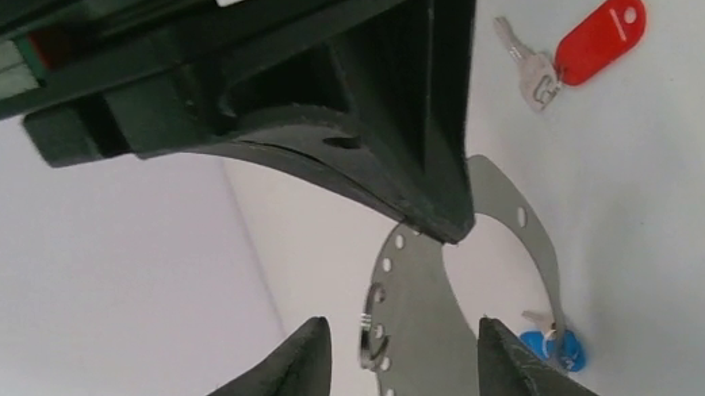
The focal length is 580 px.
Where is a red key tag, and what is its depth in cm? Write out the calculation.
Location: (608, 34)
Opposite edges: (561, 75), (643, 3)
Size in pixels = √((643 − 561)² + (75 − 3)²) = 109 px
Physical size ≈ 4.5 cm
Distance from the camera = focal length × physical size / size in pixels = 580 × 4.5 / 109 = 23.9 cm
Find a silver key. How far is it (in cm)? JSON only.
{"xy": [540, 83], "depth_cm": 27.2}
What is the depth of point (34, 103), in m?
0.09
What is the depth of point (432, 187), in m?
0.16
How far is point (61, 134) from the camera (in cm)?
9.7
